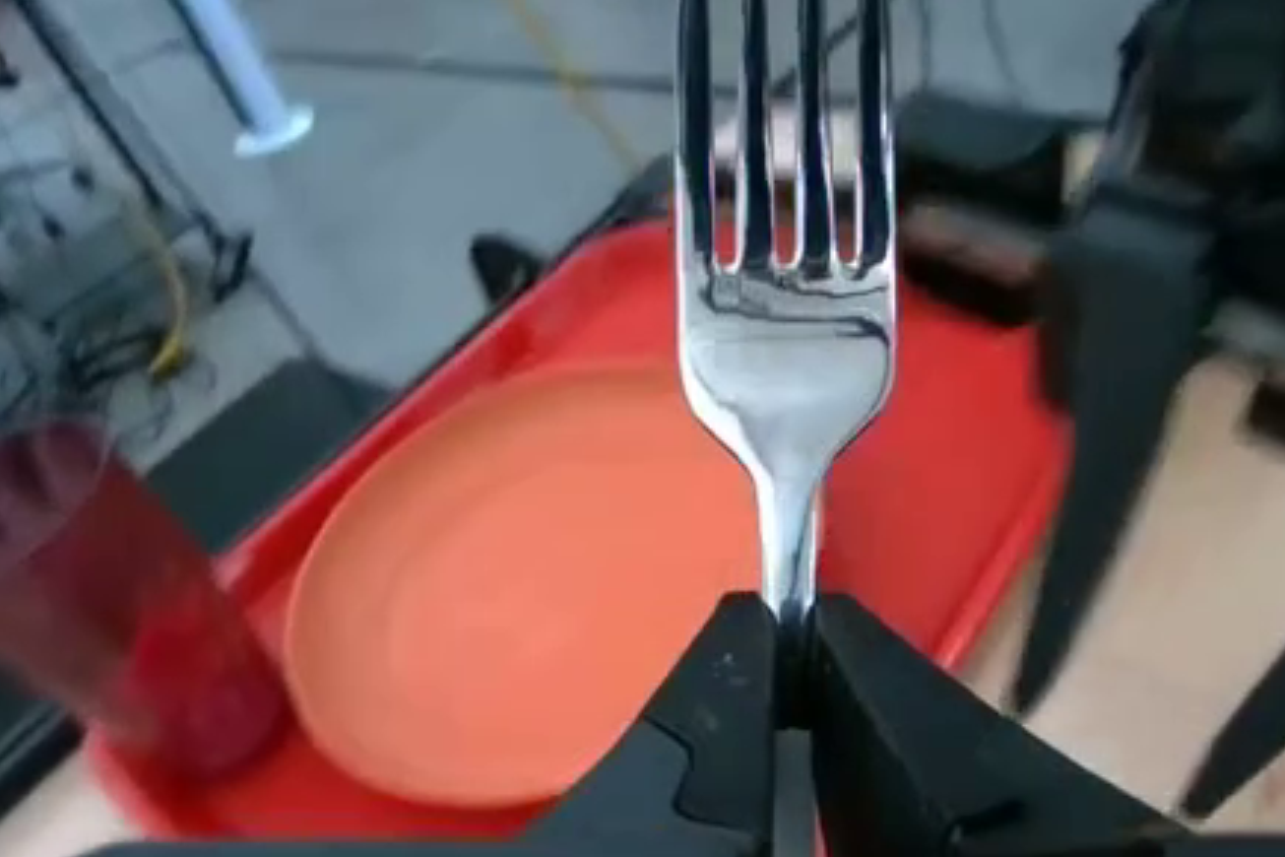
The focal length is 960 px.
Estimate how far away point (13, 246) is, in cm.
320.8
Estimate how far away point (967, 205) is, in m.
0.194
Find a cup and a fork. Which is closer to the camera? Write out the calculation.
Cup: pixel (31, 551), depth ≈ 31.4 cm
Fork: pixel (787, 323), depth ≈ 11.6 cm
Depths: 11.6 < 31.4
Answer: fork
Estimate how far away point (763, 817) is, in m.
0.061
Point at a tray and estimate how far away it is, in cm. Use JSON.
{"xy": [943, 480], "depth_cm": 45.1}
